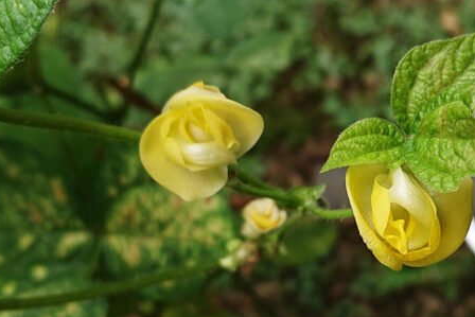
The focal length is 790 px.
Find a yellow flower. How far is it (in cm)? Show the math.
Position in the image: (407, 215)
Endpoints: (347, 191), (463, 239)
Size in pixels = √((463 − 347)² + (239 − 191)²) = 126 px
Physical size ≈ 2.1 cm
Distance = focal length × physical size / size in pixels = 790 × 2.1 / 126 = 13.2 cm
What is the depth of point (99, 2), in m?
0.438
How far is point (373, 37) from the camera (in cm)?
42.1
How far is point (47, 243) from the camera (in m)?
0.220
